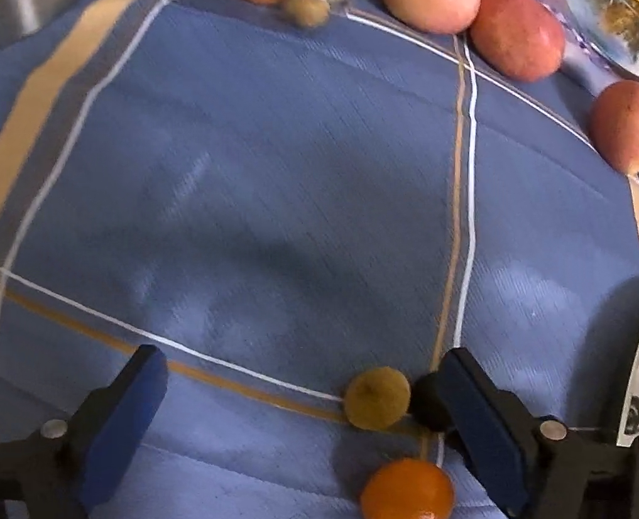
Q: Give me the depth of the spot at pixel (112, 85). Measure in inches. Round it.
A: 6 in
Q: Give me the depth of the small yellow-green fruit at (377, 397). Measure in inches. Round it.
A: 5 in
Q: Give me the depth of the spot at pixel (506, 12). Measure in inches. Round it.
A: 8 in
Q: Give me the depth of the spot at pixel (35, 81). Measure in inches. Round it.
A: 6 in
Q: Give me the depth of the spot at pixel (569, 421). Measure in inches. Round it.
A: 7 in
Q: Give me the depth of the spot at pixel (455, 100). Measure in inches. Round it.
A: 8 in
